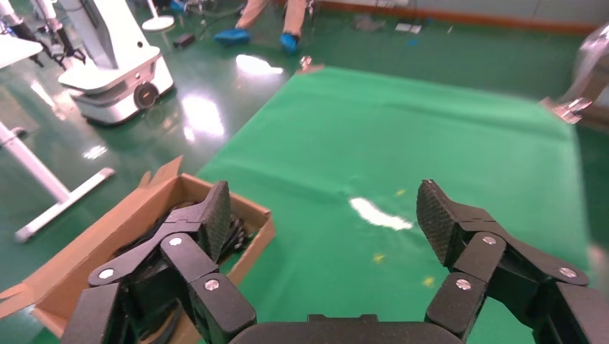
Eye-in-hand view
How far away from the viewer does the box at (86, 247) sit in centimetres? Format: JSON

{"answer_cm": 45}

